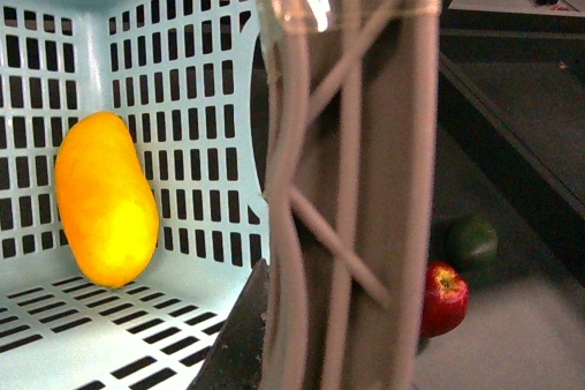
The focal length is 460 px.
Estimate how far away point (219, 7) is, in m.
0.26
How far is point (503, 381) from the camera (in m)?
0.55
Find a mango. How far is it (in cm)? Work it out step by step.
Location: (106, 200)
Edges: (75, 125), (134, 280)
Apparent size = √((134 - 75)² + (280 - 125)²) = 166 px
Actual size ≈ 10.9 cm
Distance from the camera = focal length · actual size / apparent size = 460 · 10.9 / 166 = 30.2 cm
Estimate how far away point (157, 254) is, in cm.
32.0
